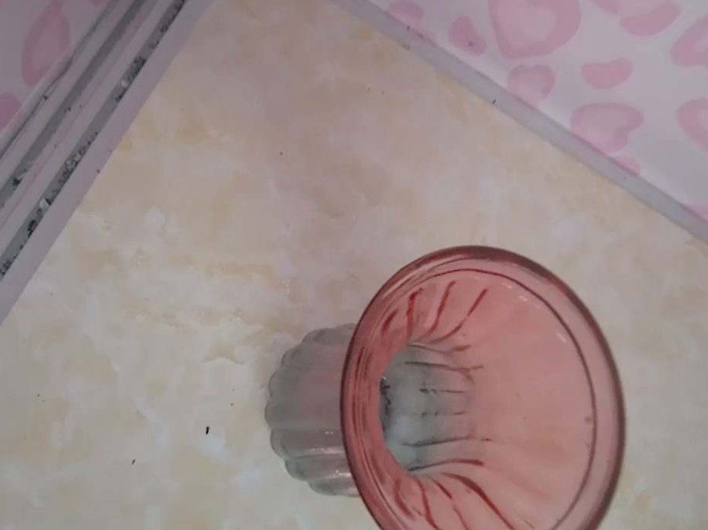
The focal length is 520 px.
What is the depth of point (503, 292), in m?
0.183
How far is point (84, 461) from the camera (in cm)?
32.1
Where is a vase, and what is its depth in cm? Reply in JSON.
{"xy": [469, 331], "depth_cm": 20.2}
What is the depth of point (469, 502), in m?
0.181
